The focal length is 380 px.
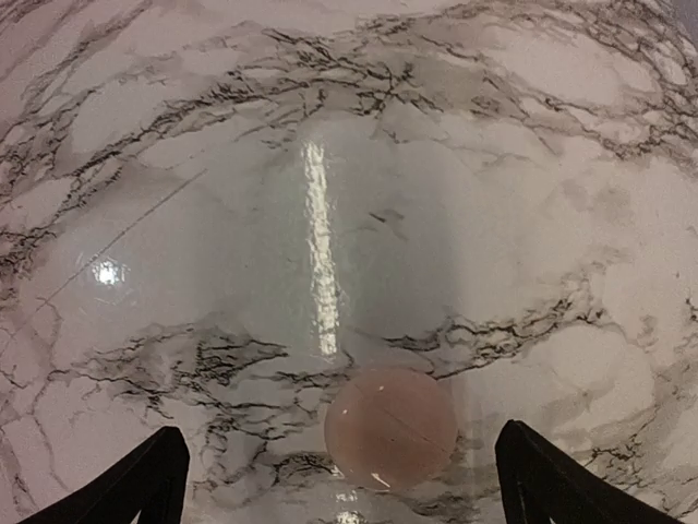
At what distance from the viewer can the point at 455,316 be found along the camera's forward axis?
144 millimetres

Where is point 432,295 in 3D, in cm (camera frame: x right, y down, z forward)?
(3.7, 1.4, 14.6)

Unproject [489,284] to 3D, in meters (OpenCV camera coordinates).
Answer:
(0.061, 0.010, 0.145)

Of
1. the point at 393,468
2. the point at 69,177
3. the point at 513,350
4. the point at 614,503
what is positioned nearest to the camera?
the point at 614,503

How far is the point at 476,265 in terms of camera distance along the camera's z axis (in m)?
0.15

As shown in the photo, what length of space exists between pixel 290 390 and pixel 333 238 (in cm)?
6.4

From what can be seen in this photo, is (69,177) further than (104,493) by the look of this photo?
Yes

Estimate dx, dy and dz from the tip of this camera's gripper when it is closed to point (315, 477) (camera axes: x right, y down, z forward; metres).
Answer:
(-0.011, 0.039, 0.046)

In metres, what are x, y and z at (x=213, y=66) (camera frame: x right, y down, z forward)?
(-0.064, -0.097, 0.165)

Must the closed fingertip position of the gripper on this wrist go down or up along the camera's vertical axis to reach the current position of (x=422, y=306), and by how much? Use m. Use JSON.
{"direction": "up", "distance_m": 0.033}

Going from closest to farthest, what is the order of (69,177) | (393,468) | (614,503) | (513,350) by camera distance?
(614,503), (393,468), (513,350), (69,177)

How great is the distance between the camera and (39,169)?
0.547 ft

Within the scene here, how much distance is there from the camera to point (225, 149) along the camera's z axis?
159 mm

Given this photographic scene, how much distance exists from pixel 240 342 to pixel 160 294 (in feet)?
0.14

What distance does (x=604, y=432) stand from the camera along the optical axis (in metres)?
0.13

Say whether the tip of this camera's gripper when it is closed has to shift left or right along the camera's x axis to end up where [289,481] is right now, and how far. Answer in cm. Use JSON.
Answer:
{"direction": "left", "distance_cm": 2.2}

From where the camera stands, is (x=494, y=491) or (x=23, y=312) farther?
(x=23, y=312)

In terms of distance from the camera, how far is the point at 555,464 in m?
0.07

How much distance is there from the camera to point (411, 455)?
119 mm

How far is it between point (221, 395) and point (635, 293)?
0.19 m

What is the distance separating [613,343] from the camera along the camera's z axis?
0.14 metres

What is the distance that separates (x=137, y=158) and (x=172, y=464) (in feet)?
0.46

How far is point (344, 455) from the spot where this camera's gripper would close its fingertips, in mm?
35

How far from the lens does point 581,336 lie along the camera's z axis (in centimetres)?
13.9

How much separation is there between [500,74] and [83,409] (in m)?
0.26

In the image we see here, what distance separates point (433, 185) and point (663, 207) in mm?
129

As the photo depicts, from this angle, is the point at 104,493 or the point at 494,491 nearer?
the point at 104,493
